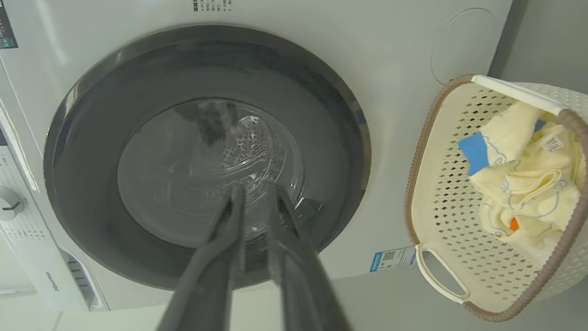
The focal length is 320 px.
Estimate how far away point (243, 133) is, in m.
0.52
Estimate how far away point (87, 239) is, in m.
0.48
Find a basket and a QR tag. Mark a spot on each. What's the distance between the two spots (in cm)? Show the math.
Basket: pixel (499, 278), depth ≈ 44.4 cm
QR tag: pixel (552, 143), depth ≈ 34.4 cm
Gap in the image plane ≈ 19.3 cm
Depth gap = 44.4 − 34.4 = 10.0 cm
Straight-line distance = √(gap in the image plane² + depth gap²) = √(19.3² + 10.0²) = 21.7 cm
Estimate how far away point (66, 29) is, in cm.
35.7
